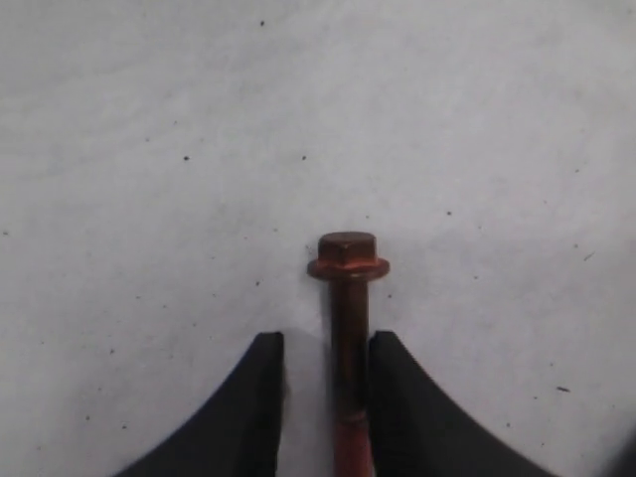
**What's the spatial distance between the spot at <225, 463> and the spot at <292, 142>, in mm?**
Roughly 77 mm in a straight line.

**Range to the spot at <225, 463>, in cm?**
Around 6.3 cm.

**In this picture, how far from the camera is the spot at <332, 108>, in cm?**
Around 12.1 cm.

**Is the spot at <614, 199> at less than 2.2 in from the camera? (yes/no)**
no

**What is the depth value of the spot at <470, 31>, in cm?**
Roughly 12.0 cm from the viewpoint.

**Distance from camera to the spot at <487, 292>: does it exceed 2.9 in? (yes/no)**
yes

